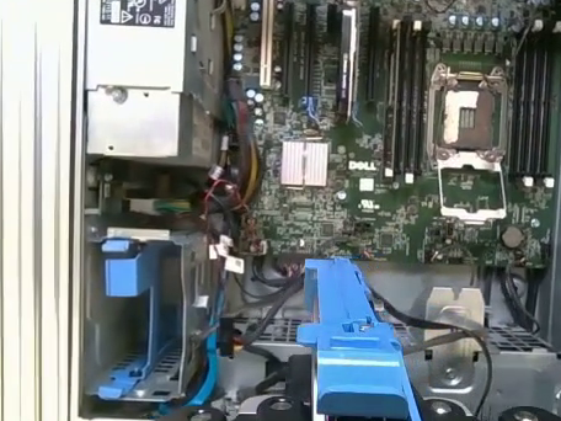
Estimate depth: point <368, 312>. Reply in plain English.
0.148 metres, roughly.

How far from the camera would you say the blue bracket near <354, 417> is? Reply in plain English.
0.103 metres from the camera.

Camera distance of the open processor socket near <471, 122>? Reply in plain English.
It's about 0.475 metres away.

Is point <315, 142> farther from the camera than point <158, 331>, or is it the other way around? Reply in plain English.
Point <315, 142> is deeper.

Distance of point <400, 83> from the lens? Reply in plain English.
About 0.476 metres from the camera.

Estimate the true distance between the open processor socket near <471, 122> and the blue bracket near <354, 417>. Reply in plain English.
0.431 metres or so.

